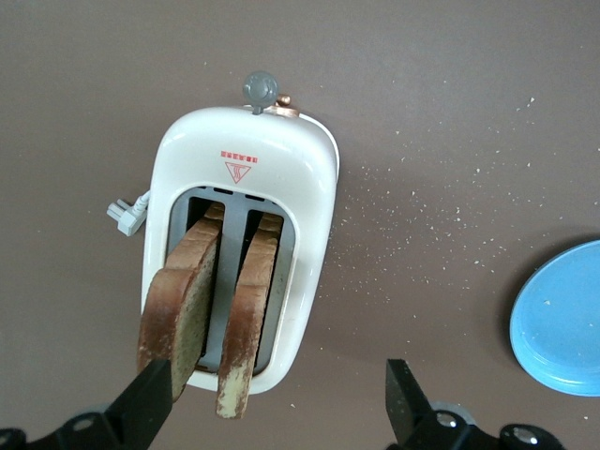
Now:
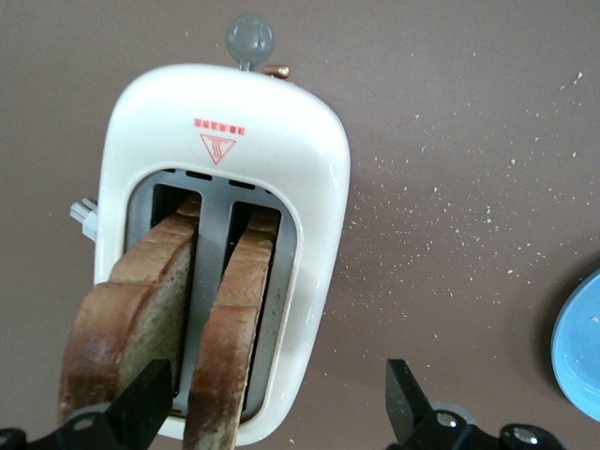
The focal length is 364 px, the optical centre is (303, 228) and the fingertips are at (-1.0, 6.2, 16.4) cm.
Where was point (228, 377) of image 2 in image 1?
[249, 331]
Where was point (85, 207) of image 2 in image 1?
[120, 207]
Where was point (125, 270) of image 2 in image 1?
[175, 260]
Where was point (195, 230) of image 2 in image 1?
[219, 230]
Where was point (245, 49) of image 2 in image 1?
[257, 97]
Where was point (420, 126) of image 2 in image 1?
[400, 140]
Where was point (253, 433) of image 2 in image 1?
[261, 384]
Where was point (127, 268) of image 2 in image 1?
[176, 259]
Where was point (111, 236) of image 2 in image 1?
[157, 235]
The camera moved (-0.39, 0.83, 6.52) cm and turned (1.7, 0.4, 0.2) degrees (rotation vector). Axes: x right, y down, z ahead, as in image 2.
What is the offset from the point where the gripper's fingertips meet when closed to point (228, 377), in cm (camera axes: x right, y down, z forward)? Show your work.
Same point in image 1: (249, 331)
Lens distortion: small
With the camera's turn undone = (249, 331) rotated by (-1.7, -0.4, -0.2) degrees = (246, 343)
Disparity in y = 343 − 377 = -34 px
Pixels from centre = 343 − 228 = 115 px
Depth = (focal length × move down − pixels from centre × move ahead) ÷ disparity = (364 × 0.83 − 115 × 6.52) ÷ (-34) = (302.12 − 749.8) ÷ (-34) = -447.68 ÷ (-34) = 13.2 cm
Right of the camera = (x − centre x) × depth ÷ focal length = (228 − 303) × 13.2 ÷ 364 = -2.7 cm
Down from the camera = (y − centre y) × depth ÷ focal length = (377 − 228) × 13.2 ÷ 364 = 5.4 cm
Offset = (right, down, depth) − fingertips = (-2.7, 5.4, 13.2) − (-1.0, 6.2, 16.4) = (-1.7, -0.8, -3.2) cm
Between the fingers? maybe
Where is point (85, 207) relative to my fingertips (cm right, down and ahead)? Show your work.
Same point in image 1: (120, 207)
Lens distortion: small
With the camera's turn undone = (120, 207) rotated by (-1.7, -0.4, -0.2) degrees = (117, 218)
Disparity in x = 117 − 85 = 32 px
Pixels from centre = 117 − 303 = -186 px
Depth = (focal length × move right − pixels from centre × move ahead) ÷ disparity = (364 × (-0.39) − (-186) × 6.52) ÷ 32 = (-141.96 − (-1212.72)) ÷ 32 = 1070.76 ÷ 32 = 33.5 cm
Right of the camera = (x − centre x) × depth ÷ focal length = (85 − 303) × 33.5 ÷ 364 = -20.1 cm
Down from the camera = (y − centre y) × depth ÷ focal length = (207 − 228) × 33.5 ÷ 364 = -1.9 cm
Offset = (right, down, depth) − fingertips = (-20.1, -1.9, 33.5) − (-1.0, 6.2, 16.4) = (-19.1, -8.1, 17.1) cm
Between the fingers? no
